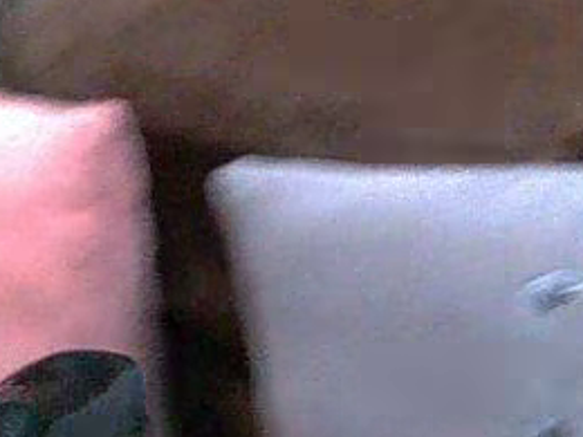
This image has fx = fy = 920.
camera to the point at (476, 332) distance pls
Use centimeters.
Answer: 35.9cm
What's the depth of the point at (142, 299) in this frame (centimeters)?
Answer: 55.4cm
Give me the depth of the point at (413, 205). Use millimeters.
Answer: 392mm
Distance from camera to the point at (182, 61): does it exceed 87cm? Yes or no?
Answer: no
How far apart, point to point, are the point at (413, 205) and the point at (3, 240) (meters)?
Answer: 0.236m
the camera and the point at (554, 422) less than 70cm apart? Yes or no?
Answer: yes
